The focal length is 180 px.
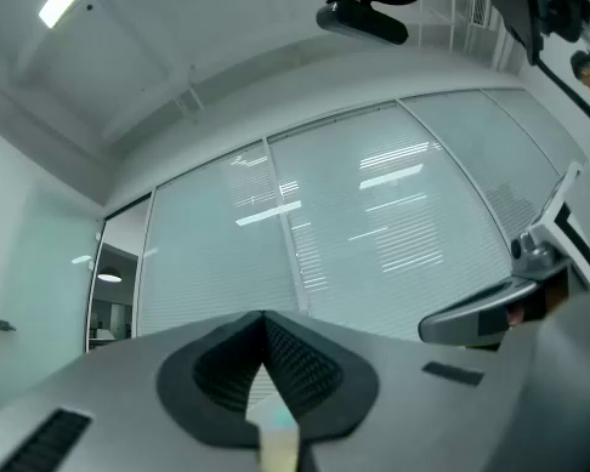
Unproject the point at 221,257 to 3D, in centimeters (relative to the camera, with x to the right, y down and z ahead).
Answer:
(-37.6, 11.8, 89.4)

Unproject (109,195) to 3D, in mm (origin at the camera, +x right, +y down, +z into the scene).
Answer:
(-1877, -393, 1270)

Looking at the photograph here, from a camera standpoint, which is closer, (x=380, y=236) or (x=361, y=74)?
(x=380, y=236)

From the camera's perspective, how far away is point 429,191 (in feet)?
2.783

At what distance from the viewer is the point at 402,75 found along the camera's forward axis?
1219 mm

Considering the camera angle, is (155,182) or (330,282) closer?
(330,282)

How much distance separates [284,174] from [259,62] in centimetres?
139.9

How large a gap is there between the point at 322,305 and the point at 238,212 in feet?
2.095

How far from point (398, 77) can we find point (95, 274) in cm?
318.3

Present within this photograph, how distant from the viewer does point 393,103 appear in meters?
1.108

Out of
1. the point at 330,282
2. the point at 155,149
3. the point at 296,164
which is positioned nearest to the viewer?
the point at 330,282

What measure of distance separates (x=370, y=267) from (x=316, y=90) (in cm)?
141.0

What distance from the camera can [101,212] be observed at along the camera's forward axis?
45.79 inches

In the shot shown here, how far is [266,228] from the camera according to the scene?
923 mm

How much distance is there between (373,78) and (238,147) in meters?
1.321

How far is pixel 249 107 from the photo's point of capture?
131.9cm

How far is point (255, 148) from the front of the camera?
114.2cm

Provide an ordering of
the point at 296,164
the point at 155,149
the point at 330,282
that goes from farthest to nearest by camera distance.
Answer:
the point at 155,149 > the point at 296,164 > the point at 330,282

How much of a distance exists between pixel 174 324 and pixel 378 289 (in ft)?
3.276

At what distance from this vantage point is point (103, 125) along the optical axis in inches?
44.72

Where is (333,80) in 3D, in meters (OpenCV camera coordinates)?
(0.386, -1.323, 1.292)

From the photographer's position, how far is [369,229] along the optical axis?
33.15 inches

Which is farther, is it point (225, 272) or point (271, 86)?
point (271, 86)
